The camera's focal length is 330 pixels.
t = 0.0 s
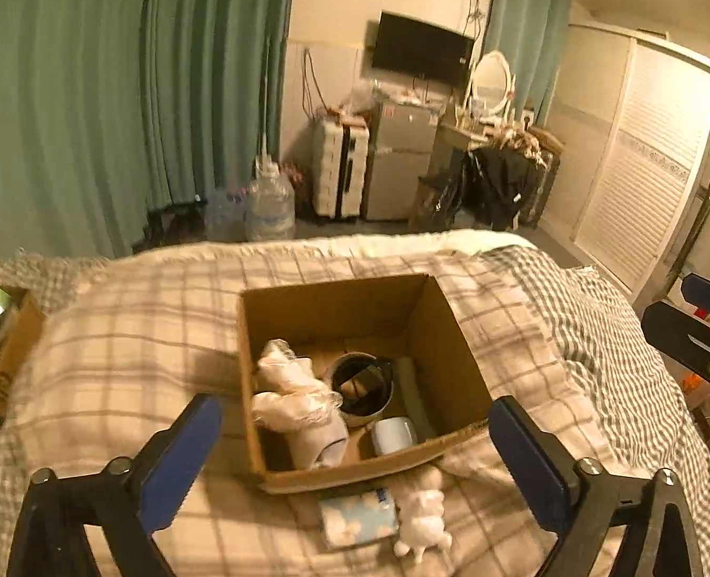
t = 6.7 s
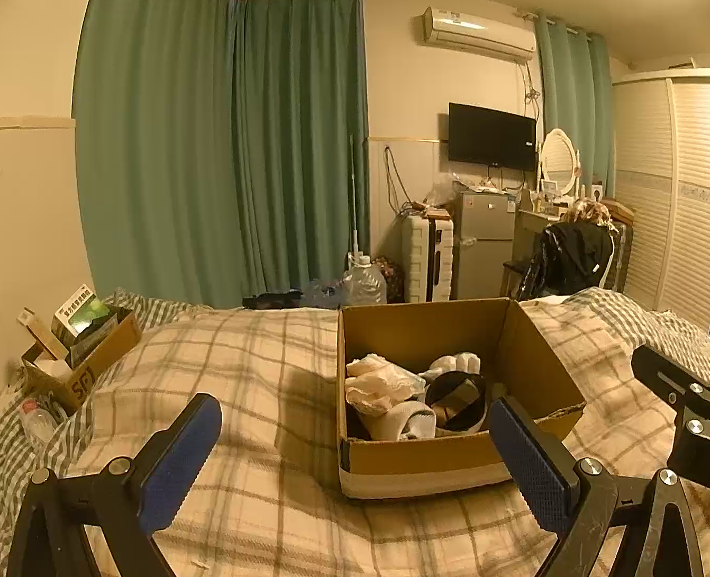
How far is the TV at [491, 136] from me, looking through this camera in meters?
About 2.045 m
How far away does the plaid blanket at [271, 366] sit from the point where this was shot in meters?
About 0.376 m
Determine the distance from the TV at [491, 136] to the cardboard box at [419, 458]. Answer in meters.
About 2.407 m
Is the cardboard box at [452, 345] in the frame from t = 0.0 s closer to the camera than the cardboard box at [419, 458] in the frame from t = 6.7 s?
Nope
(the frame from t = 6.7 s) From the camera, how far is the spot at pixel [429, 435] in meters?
About 0.265 m
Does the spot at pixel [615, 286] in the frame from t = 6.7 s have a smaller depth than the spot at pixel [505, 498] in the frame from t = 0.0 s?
Nope
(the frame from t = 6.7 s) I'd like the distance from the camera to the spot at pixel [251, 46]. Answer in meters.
About 1.893 m
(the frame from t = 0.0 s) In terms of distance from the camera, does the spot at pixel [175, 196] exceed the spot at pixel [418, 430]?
Yep
